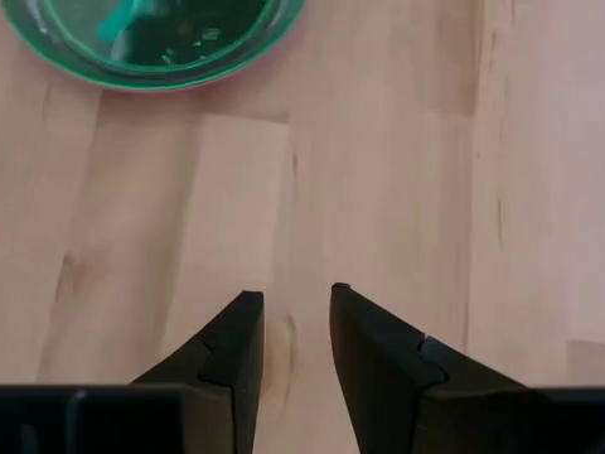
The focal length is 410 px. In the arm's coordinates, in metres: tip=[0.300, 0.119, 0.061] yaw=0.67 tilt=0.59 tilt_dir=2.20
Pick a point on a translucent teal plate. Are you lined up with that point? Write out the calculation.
Translucent teal plate: pixel (160, 46)
Going straight down, the gripper lands at: (282, 309)
Offset right in the image: about -0.059 m
Offset up in the image: about 0.125 m
Image right, in the arm's axes = (cos(yaw), sin(yaw)) = (cos(0.67), sin(0.67)) = (0.784, 0.621)
Image up, in the arm's axes = (-sin(yaw), cos(yaw)) = (-0.621, 0.784)
Move = offset right * image right + offset up * image up = -0.059 * (0.784, 0.621) + 0.125 * (-0.621, 0.784) = (-0.124, 0.061) m
Target = tip + move = (0.300, 0.119) + (-0.124, 0.061) = (0.176, 0.180) m
Distance to move = sqrt((-0.124)^2 + 0.061^2) = 0.138 m
Lined up (within 0.02 m)? 0.138 >= 0.02, so no
